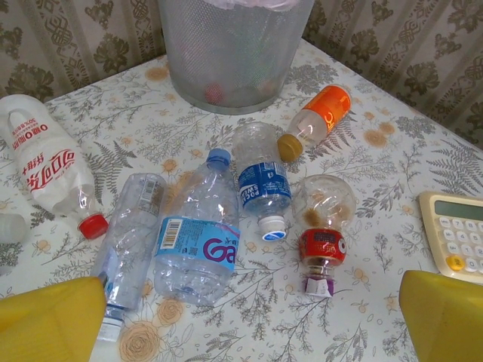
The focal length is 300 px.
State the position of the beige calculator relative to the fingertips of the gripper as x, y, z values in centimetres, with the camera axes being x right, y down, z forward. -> 29.0, 1.5, 31.5
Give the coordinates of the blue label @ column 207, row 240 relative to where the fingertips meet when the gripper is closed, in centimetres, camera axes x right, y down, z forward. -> -4.2, 3.0, 22.6
